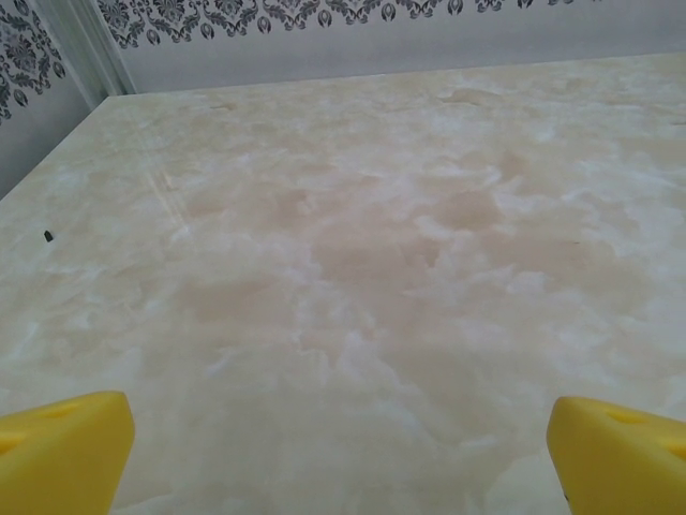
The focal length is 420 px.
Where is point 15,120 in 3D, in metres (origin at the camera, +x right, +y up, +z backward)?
(-0.279, 0.122, -0.363)

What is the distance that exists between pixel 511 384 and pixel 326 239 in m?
0.127

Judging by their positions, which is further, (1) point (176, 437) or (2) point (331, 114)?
(2) point (331, 114)

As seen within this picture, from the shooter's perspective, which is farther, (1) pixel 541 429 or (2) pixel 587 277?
(2) pixel 587 277

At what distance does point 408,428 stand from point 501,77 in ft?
1.045

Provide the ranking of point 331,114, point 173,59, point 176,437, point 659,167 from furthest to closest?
point 173,59
point 331,114
point 659,167
point 176,437

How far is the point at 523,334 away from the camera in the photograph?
0.190 meters

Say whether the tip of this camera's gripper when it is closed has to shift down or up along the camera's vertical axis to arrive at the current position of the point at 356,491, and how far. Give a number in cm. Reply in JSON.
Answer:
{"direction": "down", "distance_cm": 5.1}

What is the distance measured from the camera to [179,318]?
22.4 centimetres

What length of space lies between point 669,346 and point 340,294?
0.147 metres

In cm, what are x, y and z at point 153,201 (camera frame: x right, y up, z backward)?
(-13.1, 4.3, -30.3)

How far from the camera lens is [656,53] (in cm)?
38.1

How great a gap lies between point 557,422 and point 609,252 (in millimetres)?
161

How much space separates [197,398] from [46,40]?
0.400 meters

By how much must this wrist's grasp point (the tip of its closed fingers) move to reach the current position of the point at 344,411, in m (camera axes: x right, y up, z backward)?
(0.003, -0.029, -0.083)

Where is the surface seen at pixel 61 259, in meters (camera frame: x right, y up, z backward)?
(-0.178, 0.001, -0.272)

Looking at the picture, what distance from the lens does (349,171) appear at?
0.296 m

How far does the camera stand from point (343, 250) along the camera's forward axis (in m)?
0.242

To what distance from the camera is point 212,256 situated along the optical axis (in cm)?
25.4

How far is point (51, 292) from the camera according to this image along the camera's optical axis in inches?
9.90

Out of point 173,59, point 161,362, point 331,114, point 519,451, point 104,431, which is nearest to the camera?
point 104,431

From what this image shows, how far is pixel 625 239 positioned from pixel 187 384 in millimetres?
234

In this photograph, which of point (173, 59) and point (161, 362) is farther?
point (173, 59)

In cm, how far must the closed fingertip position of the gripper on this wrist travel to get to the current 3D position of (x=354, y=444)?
8.3

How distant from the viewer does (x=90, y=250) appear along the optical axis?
0.274 meters

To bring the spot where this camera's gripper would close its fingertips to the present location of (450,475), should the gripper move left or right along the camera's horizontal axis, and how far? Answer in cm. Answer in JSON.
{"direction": "right", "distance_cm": 4.1}

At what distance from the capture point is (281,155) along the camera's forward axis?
32.1cm
